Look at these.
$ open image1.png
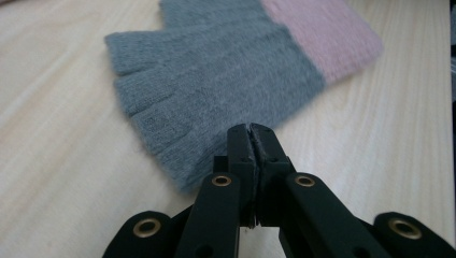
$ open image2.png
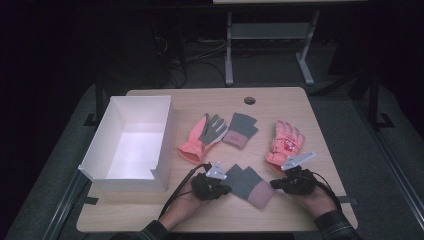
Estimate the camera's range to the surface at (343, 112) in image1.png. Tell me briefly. 13.8 centimetres from the camera.
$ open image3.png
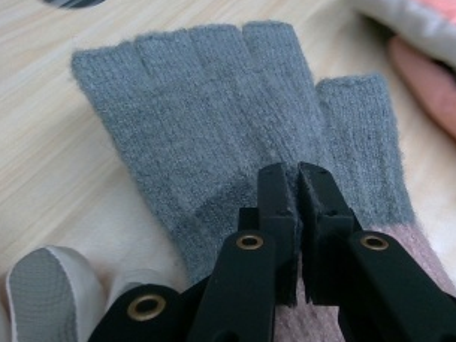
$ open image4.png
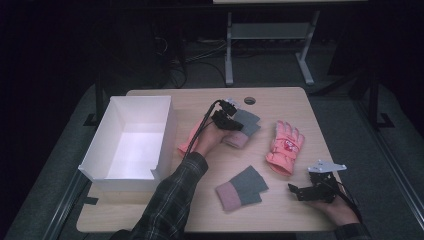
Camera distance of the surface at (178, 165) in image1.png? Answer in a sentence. Its depth is about 9.6 centimetres.
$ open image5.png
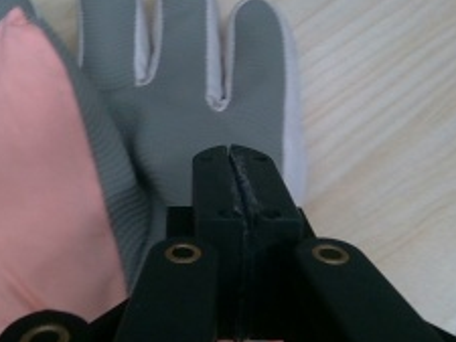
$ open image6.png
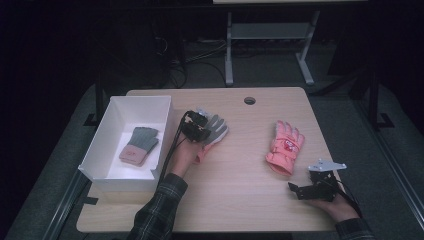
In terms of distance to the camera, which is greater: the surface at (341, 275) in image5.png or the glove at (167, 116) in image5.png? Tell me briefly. The glove at (167, 116) in image5.png, by depth.
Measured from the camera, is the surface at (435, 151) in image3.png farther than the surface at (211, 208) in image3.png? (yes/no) Yes.
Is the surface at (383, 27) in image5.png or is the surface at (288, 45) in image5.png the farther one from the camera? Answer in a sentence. The surface at (383, 27) in image5.png is the more distant one.
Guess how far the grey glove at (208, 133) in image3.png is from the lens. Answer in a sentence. Its depth is about 12.5 centimetres.
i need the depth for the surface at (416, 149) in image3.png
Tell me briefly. 17.5 centimetres.
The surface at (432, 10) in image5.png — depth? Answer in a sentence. Its depth is about 20.2 centimetres.
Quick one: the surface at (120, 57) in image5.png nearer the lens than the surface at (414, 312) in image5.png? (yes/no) No.
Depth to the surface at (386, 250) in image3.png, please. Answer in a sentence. Its depth is about 6.6 centimetres.
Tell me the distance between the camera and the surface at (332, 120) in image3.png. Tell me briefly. About 14.2 centimetres from the camera.
